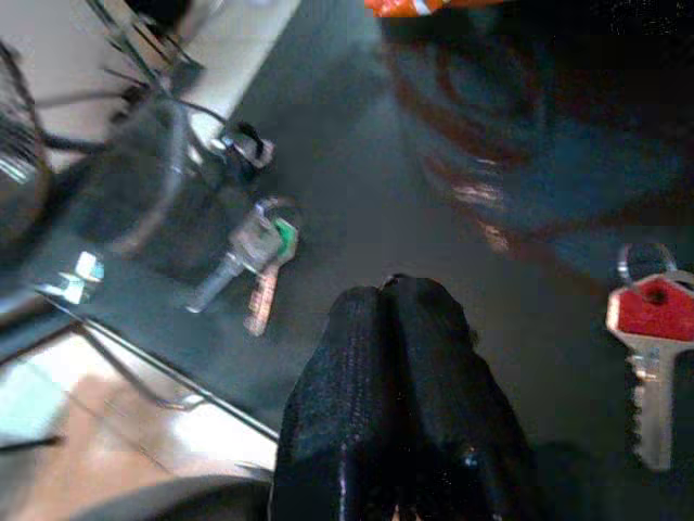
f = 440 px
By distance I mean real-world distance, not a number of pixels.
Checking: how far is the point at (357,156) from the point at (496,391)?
5.6 in
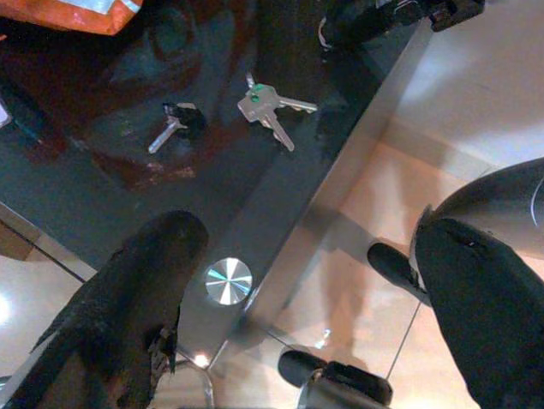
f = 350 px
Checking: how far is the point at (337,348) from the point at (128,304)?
27.4 in
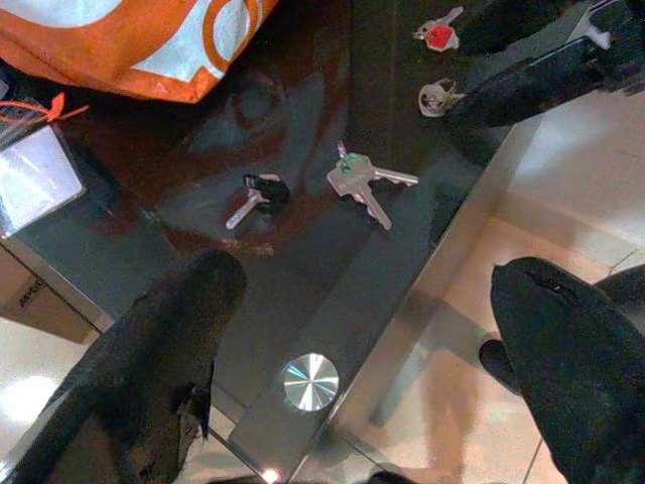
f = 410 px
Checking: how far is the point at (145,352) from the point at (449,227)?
8.4 in
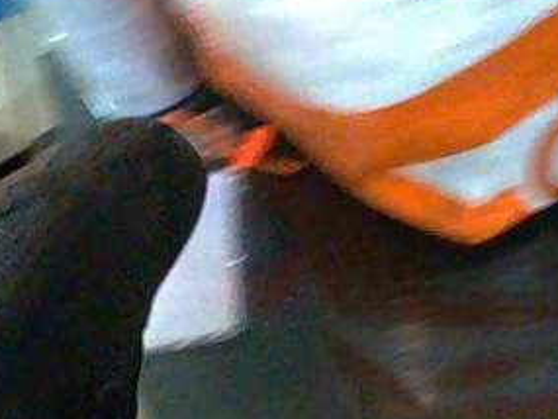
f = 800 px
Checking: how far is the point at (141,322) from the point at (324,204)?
10.5 in
